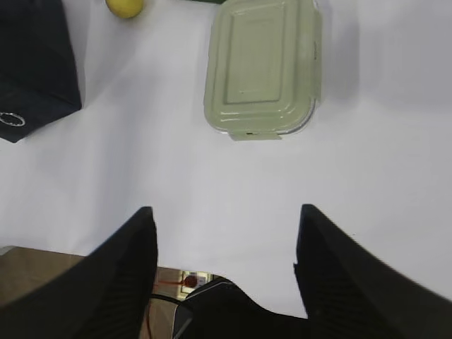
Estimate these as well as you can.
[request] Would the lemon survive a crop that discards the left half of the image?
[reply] no
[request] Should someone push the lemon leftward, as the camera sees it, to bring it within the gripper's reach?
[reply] no
